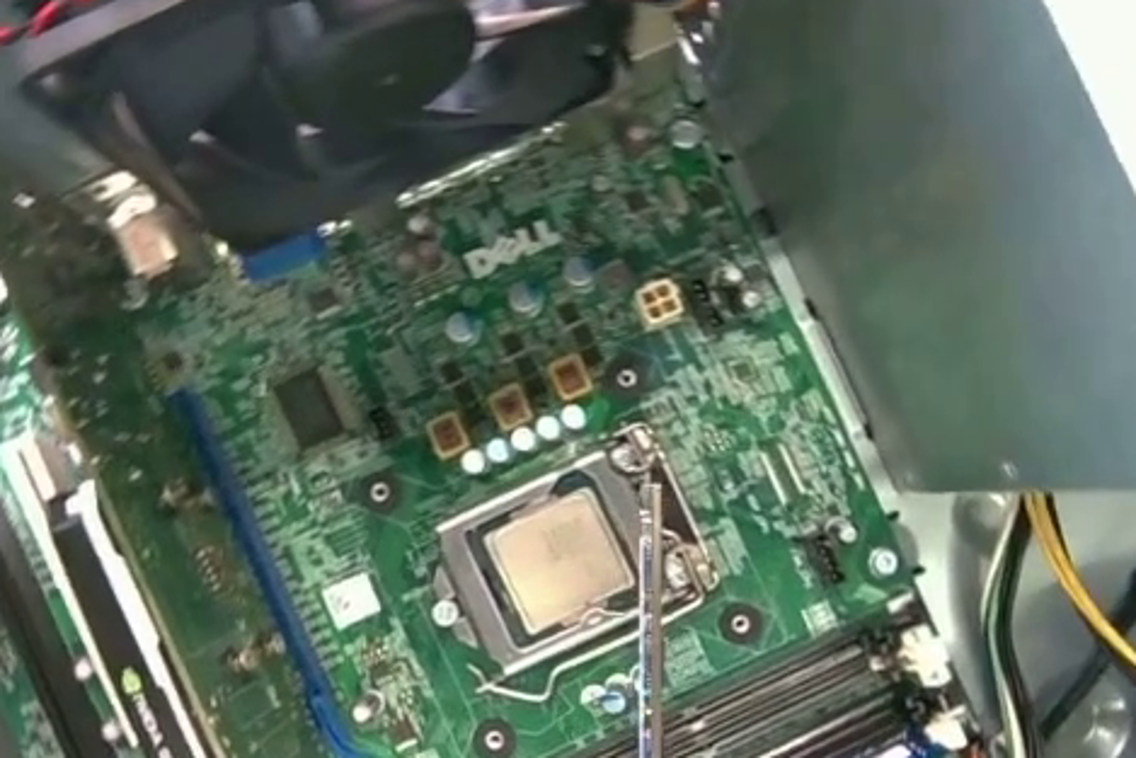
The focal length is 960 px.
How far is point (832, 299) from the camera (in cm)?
26.0
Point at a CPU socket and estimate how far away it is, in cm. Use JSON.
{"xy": [538, 570], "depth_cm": 26.0}
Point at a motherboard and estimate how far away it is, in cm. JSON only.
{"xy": [282, 533], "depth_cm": 26.5}
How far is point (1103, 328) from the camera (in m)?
0.15
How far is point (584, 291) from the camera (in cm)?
26.7
